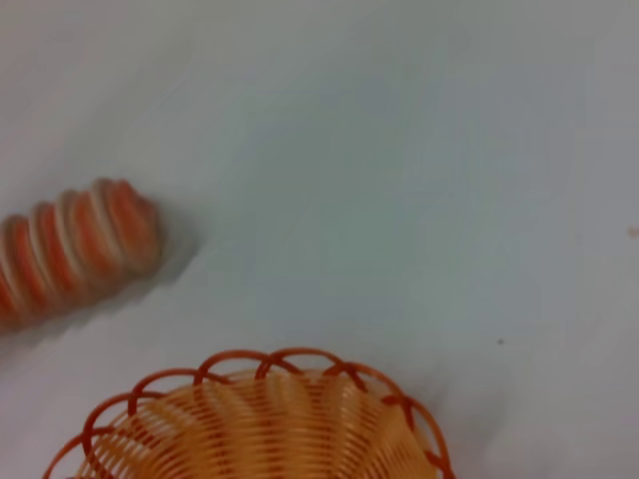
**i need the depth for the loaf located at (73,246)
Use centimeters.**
30.7

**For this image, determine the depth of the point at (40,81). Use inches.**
16.9

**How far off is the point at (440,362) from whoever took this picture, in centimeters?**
27.3

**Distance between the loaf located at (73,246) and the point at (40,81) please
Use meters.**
0.183

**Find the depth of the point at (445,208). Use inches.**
12.0

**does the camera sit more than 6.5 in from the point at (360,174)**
Yes.

